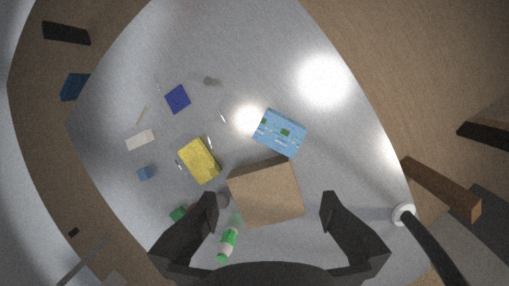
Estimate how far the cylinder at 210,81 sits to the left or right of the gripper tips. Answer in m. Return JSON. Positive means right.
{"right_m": -0.135}

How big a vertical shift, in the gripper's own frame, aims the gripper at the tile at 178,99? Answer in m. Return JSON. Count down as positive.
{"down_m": -0.002}

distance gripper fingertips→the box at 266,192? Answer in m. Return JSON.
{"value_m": 0.327}

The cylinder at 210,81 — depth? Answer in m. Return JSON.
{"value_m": 0.442}

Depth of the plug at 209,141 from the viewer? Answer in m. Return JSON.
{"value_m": 0.502}

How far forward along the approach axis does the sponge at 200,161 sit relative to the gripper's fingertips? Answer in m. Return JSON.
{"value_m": 0.320}

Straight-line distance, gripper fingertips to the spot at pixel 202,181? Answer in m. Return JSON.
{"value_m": 0.412}

